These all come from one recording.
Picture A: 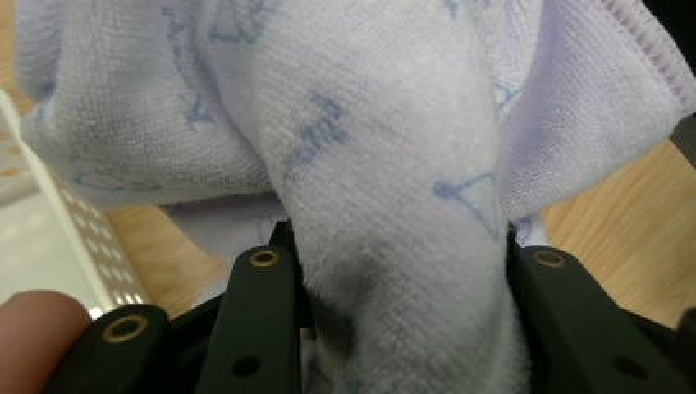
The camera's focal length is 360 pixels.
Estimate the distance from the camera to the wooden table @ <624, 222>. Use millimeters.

approximately 304mm

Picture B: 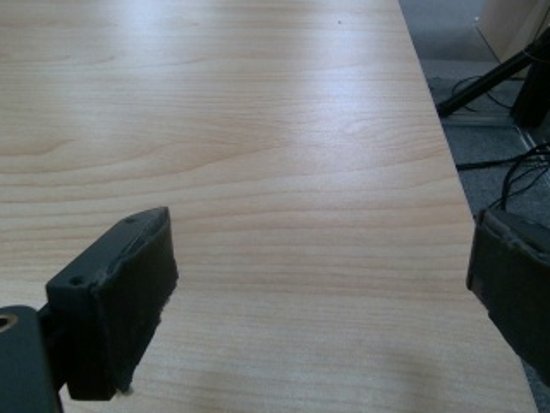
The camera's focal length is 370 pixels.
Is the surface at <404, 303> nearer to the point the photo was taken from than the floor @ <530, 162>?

yep

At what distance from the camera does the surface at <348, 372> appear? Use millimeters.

approximately 115mm

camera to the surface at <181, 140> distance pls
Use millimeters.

approximately 200mm

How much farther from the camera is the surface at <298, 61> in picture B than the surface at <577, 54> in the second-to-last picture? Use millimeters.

184mm

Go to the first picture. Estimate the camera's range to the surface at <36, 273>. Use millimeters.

approximately 213mm

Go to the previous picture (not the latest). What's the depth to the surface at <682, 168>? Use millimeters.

approximately 333mm

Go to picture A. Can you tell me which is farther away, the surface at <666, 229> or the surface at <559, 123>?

the surface at <666, 229>

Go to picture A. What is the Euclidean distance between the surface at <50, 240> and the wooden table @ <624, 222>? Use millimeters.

approximately 431mm

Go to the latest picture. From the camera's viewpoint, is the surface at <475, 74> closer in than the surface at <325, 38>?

nope

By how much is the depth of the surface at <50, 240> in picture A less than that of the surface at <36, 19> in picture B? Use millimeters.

107mm

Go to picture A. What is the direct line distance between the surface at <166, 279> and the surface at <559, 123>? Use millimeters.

approximately 227mm

